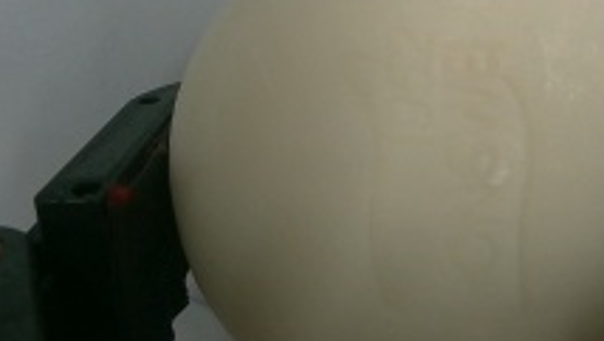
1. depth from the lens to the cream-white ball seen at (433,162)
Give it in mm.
67
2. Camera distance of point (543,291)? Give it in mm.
69
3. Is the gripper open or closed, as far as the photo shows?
Unclear; only one side is visible
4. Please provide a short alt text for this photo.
Close-up of a smooth, pale rounded object beside a dark gripper part
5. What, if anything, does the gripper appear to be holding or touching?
A rounded, cream-coloured object
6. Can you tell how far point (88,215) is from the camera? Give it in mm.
72
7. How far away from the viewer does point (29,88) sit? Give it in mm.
131
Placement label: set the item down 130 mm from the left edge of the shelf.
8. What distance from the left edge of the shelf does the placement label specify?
130 mm
